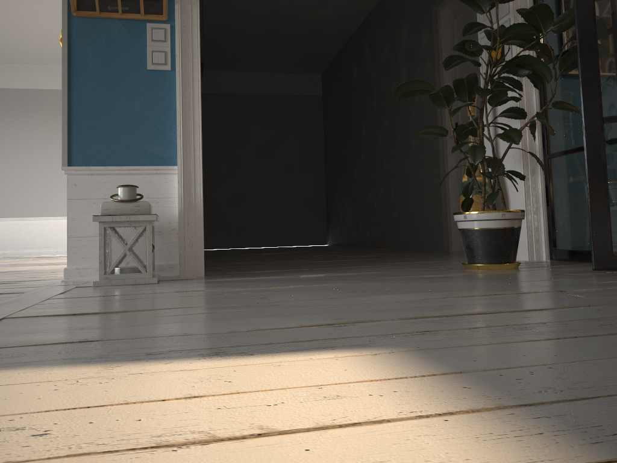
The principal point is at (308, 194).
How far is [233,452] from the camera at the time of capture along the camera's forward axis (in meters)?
0.52

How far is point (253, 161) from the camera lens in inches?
356

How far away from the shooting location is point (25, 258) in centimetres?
698

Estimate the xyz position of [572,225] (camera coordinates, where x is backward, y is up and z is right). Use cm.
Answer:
(-310, -18, 153)

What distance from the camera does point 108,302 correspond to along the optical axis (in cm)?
180

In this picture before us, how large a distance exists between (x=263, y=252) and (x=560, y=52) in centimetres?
420

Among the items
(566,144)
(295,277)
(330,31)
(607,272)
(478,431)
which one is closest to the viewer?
(478,431)

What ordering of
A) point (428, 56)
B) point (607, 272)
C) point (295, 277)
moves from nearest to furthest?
1. point (607, 272)
2. point (295, 277)
3. point (428, 56)

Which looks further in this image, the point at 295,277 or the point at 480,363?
the point at 295,277

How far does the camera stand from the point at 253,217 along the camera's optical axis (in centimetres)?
897

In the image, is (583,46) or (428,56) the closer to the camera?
(583,46)

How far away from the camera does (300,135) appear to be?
30.3 feet

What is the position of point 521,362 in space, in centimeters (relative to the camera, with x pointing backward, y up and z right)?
(-83, -26, 33)

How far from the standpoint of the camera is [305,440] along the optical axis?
548mm

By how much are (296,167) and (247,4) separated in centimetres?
333

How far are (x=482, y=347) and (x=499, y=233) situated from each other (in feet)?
5.96

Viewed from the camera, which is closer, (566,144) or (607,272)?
(607,272)

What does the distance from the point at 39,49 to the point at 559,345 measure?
27.6 feet

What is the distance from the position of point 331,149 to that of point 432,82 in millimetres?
3842

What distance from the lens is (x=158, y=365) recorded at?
89 cm

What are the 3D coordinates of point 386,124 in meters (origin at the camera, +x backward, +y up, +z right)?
(-6.29, 0.83, 0.92)

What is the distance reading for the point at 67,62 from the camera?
282cm

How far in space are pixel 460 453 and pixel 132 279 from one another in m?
2.19
